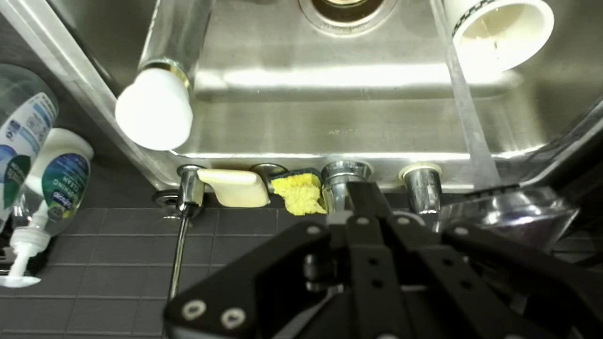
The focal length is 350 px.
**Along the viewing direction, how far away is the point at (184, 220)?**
Roughly 43.8 centimetres.

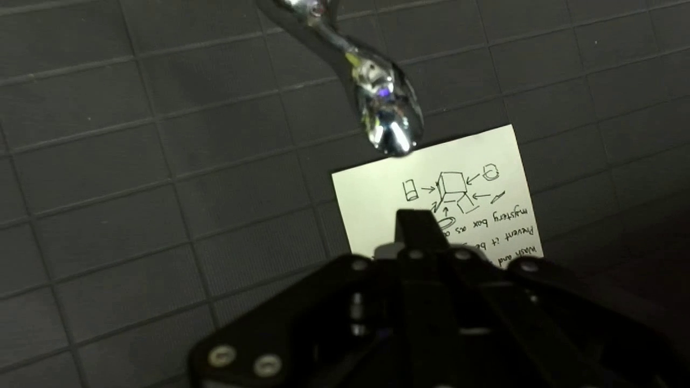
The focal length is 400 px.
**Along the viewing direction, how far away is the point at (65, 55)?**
Roughly 28.5 centimetres.

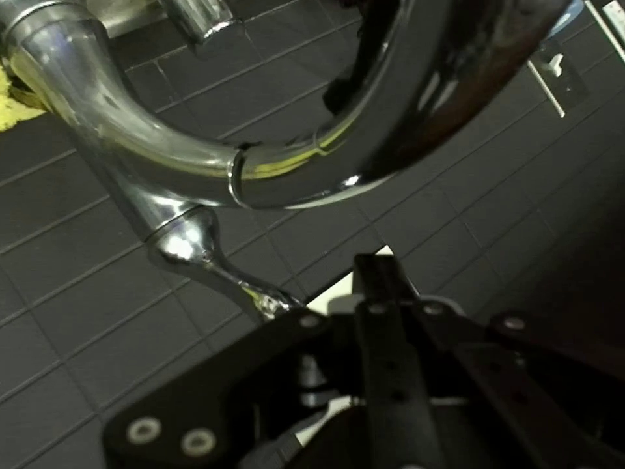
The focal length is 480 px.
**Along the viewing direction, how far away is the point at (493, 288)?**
Roughly 52.5 centimetres.

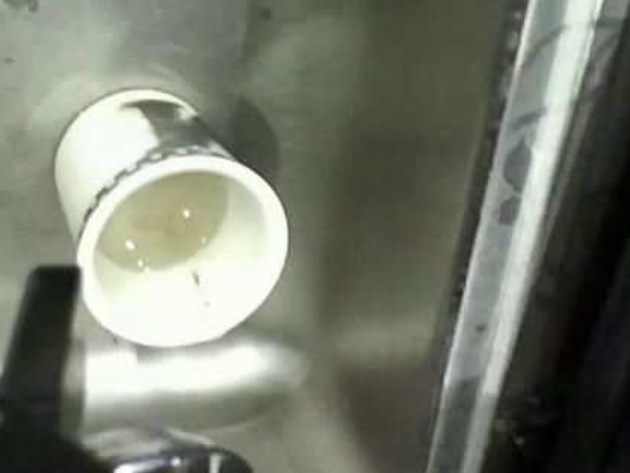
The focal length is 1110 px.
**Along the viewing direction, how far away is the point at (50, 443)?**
Roughly 10.9 centimetres.

